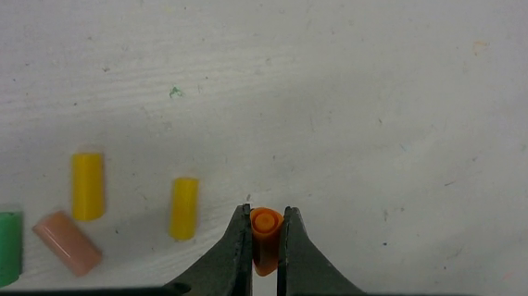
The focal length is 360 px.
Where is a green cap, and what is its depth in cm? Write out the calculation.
Pixel: (8, 223)
Opposite edges: (8, 213), (8, 284)
Size in the image = 284 - 213 = 71 px
True size: about 3.1 cm
Depth = focal length * true size / size in the image = 360 * 3.1 / 71 = 15.7 cm
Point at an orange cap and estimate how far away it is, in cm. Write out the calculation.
Pixel: (266, 220)
Opposite edges: (266, 208), (270, 272)
Size in the image = sqrt((270 - 266)^2 + (272 - 208)^2) = 64 px
True size: about 2.4 cm
Depth = focal length * true size / size in the image = 360 * 2.4 / 64 = 13.5 cm
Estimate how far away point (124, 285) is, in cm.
18.1
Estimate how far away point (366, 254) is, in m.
0.246
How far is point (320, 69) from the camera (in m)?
0.220
